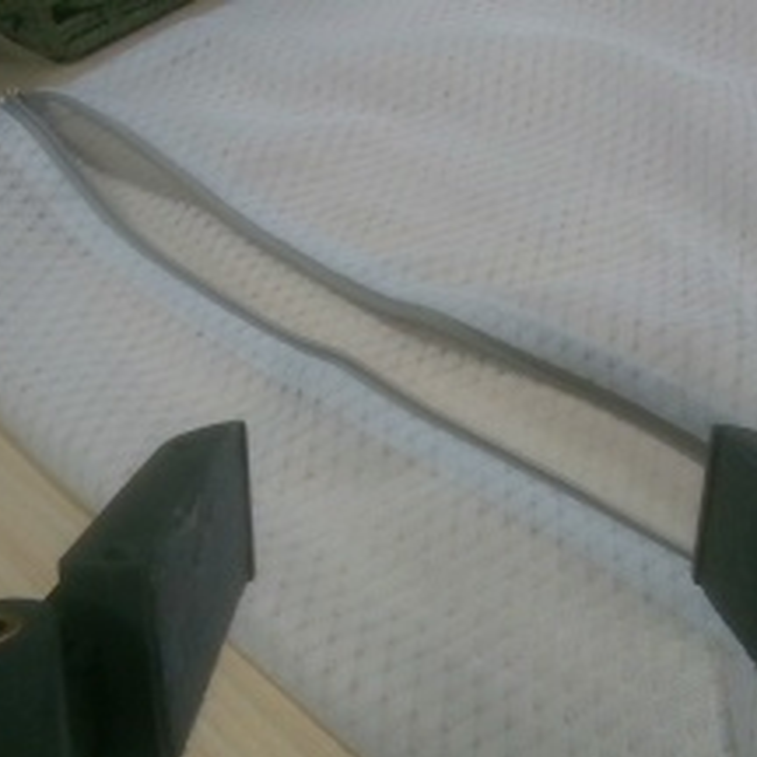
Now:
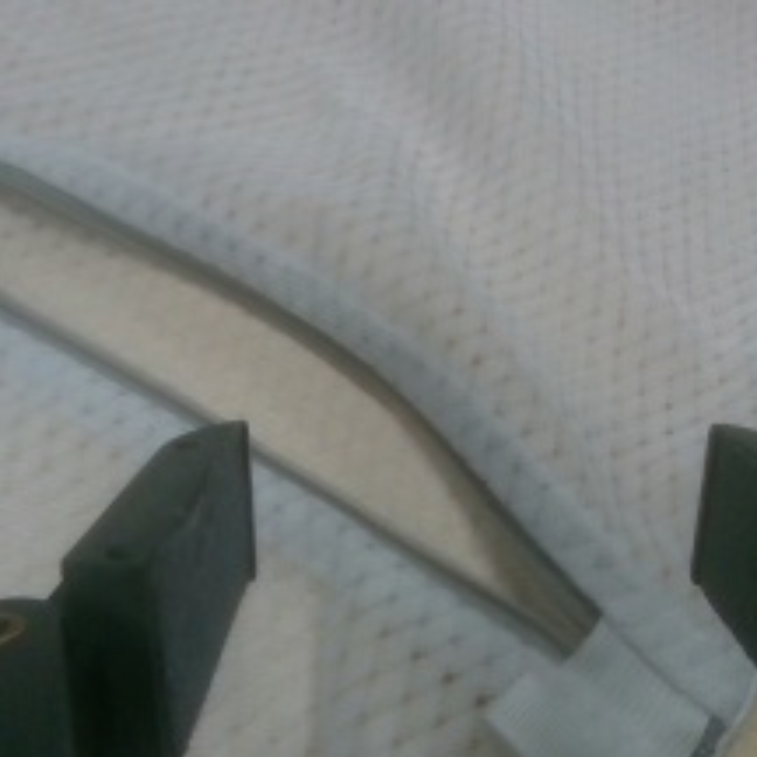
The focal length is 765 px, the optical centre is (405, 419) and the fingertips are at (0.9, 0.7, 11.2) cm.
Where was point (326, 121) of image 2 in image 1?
[659, 259]
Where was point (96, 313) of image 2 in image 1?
[498, 419]
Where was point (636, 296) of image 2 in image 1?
out of view
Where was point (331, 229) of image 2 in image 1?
[697, 349]
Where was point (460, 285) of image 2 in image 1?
out of view
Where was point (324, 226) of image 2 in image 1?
[691, 346]
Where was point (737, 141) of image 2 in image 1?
out of view
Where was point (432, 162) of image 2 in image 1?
[753, 288]
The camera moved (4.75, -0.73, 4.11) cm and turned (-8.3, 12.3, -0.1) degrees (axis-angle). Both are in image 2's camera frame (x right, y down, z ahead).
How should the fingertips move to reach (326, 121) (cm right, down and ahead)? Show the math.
In image 1: (659, 259)
Lens distortion: small
With the camera's turn undone = (659, 259) rotated by (8.3, -12.3, 0.1) degrees = (493, 149)
Shift in x = 493 − 326 = 167 px
Pixels from centre = 493 − 405 = 88 px
Depth = (focal length × move right − pixels from centre × move ahead) / shift = (765 × 4.75 − 88 × 4.11) / 167 = (3633.75 − 361.68) / 167 = 3272.07 / 167 = 19.6 cm
Right of the camera = (x − centre x) × depth / focal length = (326 − 405) × 19.6 / 765 = -2.0 cm
Down from the camera = (y − centre y) × depth / focal length = (121 − 419) × 19.6 / 765 = -7.6 cm
Offset = (right, down, depth) − fingertips = (-2.0, -7.6, 19.6) − (0.9, 0.7, 11.2) = (-2.9, -8.3, 8.4) cm
Would closing now pinch that exact spot? no
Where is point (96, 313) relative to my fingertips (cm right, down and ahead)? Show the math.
In image 1: (498, 419)
Lens distortion: small
With the camera's turn undone = (498, 419) rotated by (8.3, -12.3, 0.1) degrees = (333, 307)
Shift in x = 333 − 96 = 237 px
Pixels from centre = 333 − 405 = -72 px
Depth = (focal length × move right − pixels from centre × move ahead) / shift = (765 × 4.75 − (-72) × 4.11) / 237 = (3633.75 − (-295.92)) / 237 = 3929.67 / 237 = 16.6 cm
Right of the camera = (x − centre x) × depth / focal length = (96 − 405) × 16.6 / 765 = -6.7 cm
Down from the camera = (y − centre y) × depth / focal length = (313 − 419) × 16.6 / 765 = -2.3 cm
Offset = (right, down, depth) − fingertips = (-6.7, -2.3, 16.6) − (0.9, 0.7, 11.2) = (-7.6, -3.0, 5.4) cm
Would closing now pinch that exact spot? no
